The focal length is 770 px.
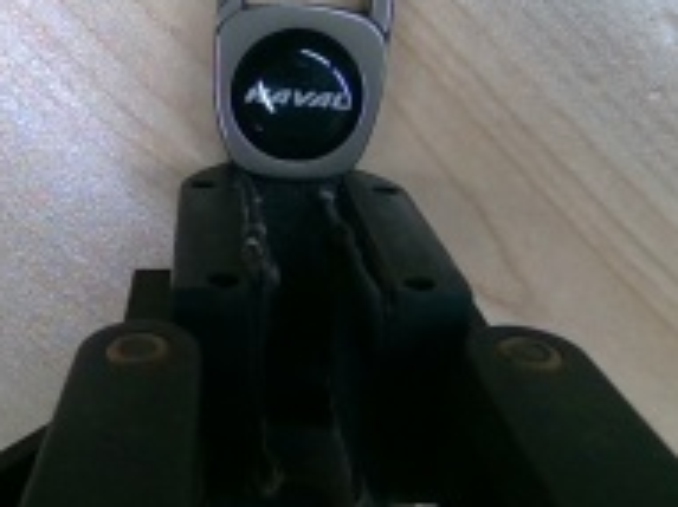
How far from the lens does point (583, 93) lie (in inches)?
4.14

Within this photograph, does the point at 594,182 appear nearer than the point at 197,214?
No

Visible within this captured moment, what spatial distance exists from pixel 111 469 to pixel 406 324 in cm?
3.0

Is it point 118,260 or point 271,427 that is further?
point 118,260

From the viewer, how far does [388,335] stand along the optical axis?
0.075 meters

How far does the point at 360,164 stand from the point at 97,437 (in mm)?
47

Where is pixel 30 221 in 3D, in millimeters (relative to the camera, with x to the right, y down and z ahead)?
(-43, -4, 103)

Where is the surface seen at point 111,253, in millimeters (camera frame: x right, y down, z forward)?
(-32, 0, 106)

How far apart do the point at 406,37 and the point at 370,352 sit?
1.74 inches

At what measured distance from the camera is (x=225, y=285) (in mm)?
74

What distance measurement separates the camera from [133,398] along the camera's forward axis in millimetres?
65

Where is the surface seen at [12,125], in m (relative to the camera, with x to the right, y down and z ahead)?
(-0.044, -0.017, 0.098)

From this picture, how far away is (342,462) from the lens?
3.32 inches

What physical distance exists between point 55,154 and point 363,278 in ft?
0.160

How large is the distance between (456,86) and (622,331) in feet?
0.146

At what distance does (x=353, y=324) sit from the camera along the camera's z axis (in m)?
0.081

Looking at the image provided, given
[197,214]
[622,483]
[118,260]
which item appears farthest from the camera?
[118,260]

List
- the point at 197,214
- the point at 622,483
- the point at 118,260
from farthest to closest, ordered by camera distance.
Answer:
the point at 118,260 → the point at 197,214 → the point at 622,483

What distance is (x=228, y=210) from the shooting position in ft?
0.266

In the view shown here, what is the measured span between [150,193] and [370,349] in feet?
0.141

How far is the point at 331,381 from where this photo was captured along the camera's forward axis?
0.086 metres

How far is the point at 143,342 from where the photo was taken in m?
0.073

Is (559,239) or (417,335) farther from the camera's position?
(559,239)
